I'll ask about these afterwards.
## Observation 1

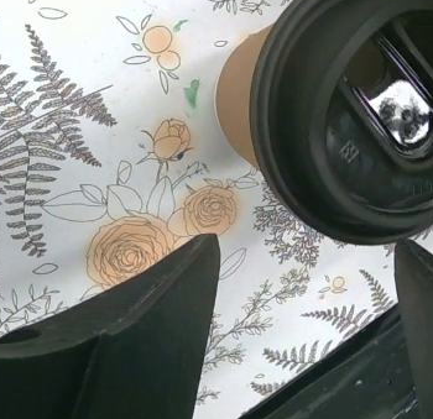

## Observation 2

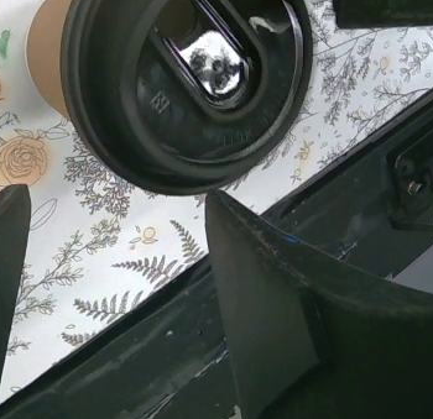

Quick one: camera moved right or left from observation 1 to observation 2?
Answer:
right
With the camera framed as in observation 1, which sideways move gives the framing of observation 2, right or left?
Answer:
right
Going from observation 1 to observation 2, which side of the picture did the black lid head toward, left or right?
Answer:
left
